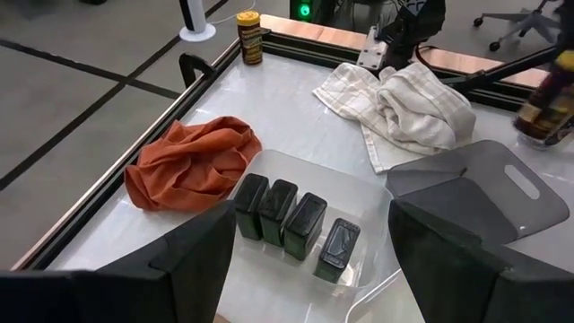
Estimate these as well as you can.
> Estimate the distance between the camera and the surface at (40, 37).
around 96.7 inches
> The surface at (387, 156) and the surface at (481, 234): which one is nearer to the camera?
the surface at (481, 234)
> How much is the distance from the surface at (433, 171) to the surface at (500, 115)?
around 9.2 inches
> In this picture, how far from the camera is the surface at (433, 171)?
around 19.2 inches
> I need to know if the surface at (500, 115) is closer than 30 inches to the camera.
yep
